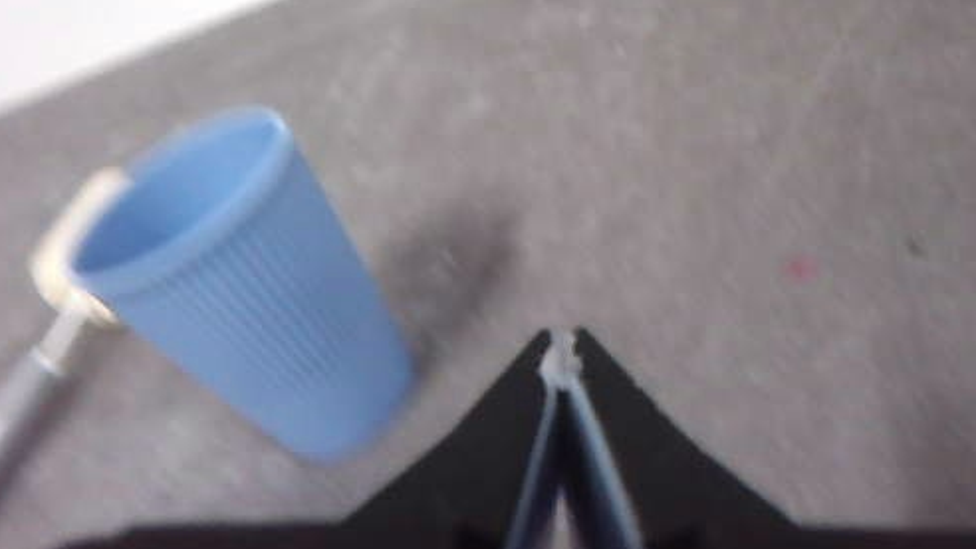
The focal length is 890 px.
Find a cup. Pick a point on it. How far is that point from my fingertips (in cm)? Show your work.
Where the fingertips would meet: at (562, 351), depth ≈ 13.4 cm
Cup: at (252, 282), depth ≈ 27.6 cm
Forward = object depth - fingertip depth = 27.6 - 13.4 = 14.2 cm
Right of the fingertips ≈ -9.5 cm
Down from the fingertips ≈ 0.6 cm
Distance = √(forward² + right² + down²) = √(14.2² + (-9.5)² + 0.6²) = 17.1 cm
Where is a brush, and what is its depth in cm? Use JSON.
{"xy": [2, 419], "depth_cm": 41.9}
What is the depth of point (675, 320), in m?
0.311
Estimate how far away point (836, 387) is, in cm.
26.4
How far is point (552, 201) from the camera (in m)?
0.397
